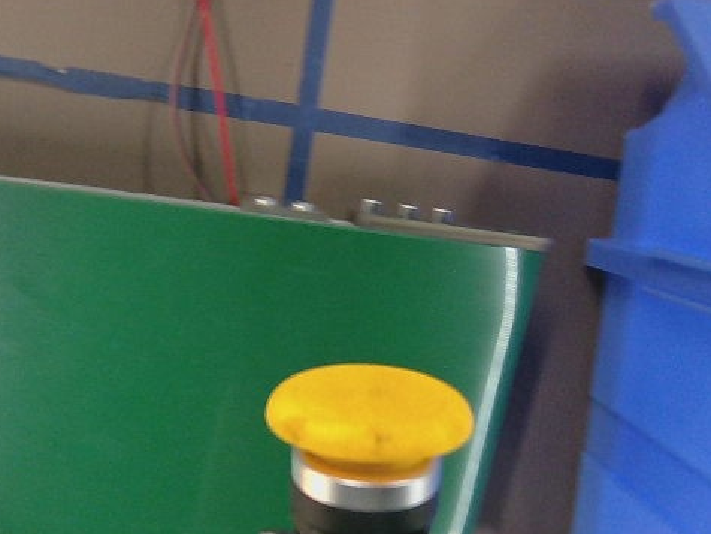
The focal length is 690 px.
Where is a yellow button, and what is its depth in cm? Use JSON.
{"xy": [365, 416], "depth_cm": 13.9}
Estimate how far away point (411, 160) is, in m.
0.33
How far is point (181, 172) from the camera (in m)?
0.32
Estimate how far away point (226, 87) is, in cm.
30.9
